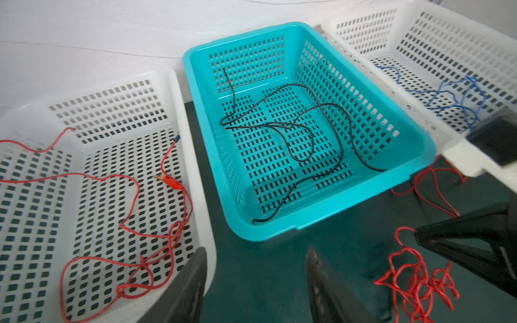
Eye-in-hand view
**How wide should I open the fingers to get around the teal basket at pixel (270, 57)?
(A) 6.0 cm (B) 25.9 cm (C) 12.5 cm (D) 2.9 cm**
B

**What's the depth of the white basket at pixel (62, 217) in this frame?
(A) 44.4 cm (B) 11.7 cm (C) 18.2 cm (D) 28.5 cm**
D

